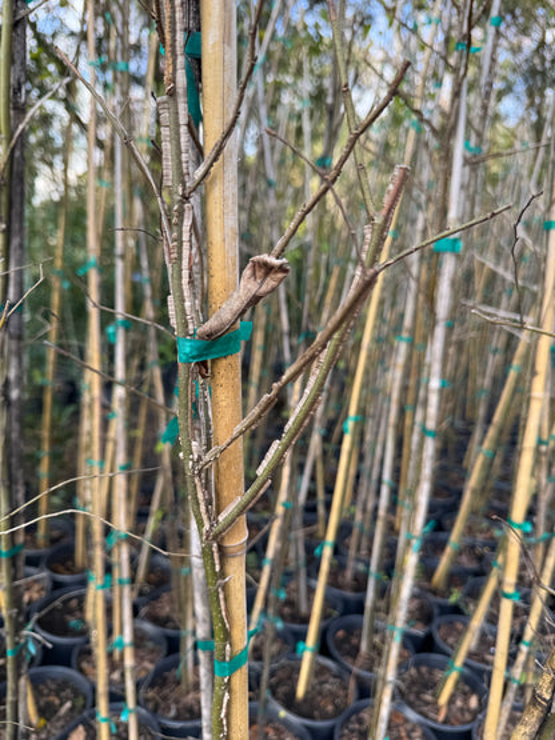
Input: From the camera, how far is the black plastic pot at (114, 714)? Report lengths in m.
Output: 1.488
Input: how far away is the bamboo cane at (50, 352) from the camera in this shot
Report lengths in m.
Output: 1.897
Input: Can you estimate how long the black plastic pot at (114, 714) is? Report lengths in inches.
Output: 8.5
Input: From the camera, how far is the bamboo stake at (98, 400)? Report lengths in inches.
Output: 49.7
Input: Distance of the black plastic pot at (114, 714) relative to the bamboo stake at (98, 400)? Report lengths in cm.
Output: 76.5
